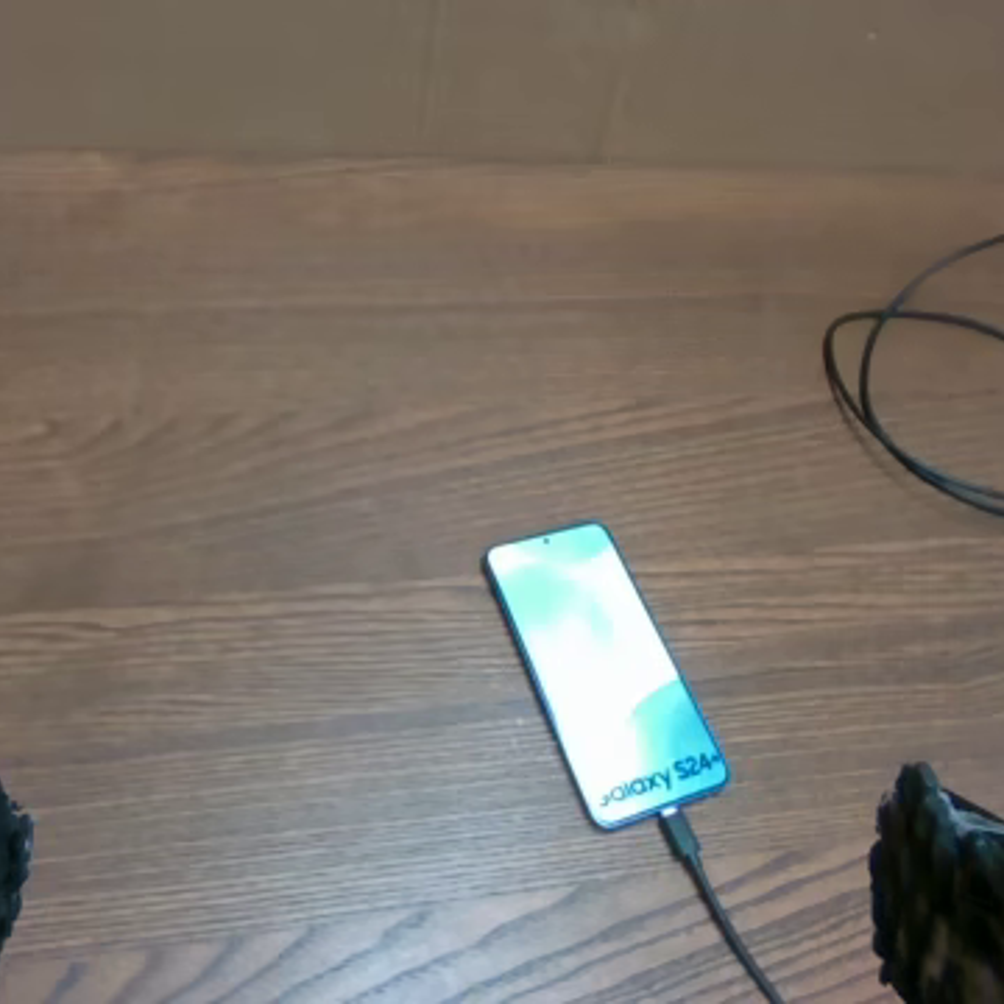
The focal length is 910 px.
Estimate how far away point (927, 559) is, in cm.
55.0
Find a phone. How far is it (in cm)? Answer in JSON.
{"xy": [620, 709], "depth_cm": 45.6}
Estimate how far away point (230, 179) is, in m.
0.660
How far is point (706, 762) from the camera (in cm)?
44.5
